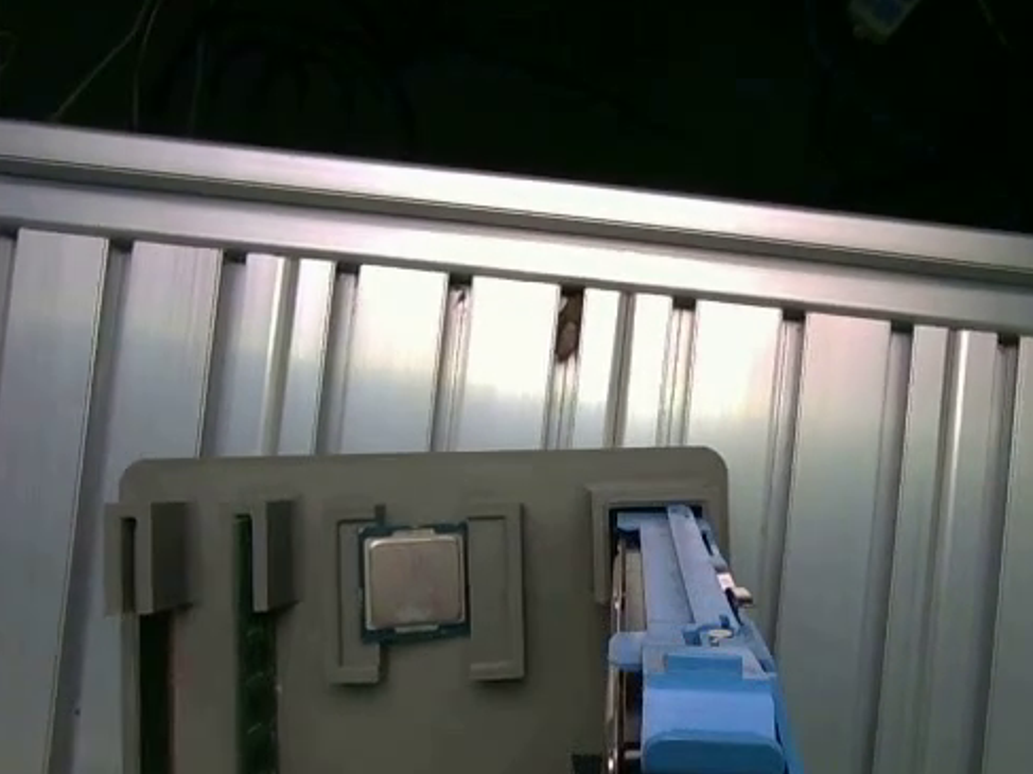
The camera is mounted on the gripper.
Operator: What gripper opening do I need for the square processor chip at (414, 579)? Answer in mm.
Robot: roughly 33 mm
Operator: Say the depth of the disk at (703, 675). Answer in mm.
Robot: The depth is 118 mm.
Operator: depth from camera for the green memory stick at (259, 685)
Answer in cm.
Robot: The depth is 27.4 cm.
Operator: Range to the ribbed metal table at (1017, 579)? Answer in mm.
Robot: I'd say 305 mm.
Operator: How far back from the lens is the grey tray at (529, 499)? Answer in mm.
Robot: 286 mm.
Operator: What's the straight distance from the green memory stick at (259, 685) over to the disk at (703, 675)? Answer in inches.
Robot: Straight line: 8.3 in.
